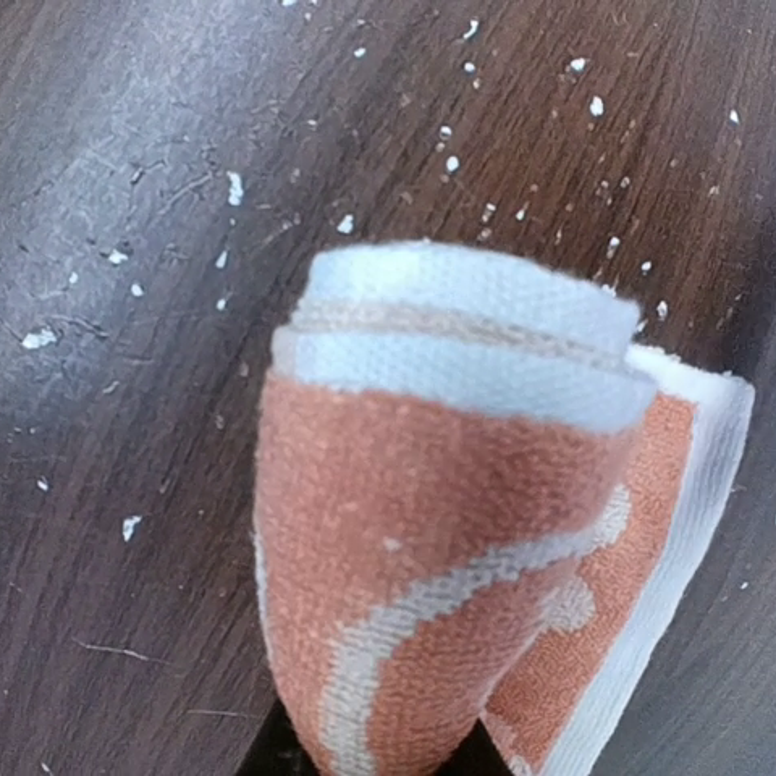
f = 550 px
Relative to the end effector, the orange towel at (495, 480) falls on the right.
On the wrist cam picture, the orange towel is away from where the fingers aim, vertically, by 5.8 cm up.
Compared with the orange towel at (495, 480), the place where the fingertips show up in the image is lower.
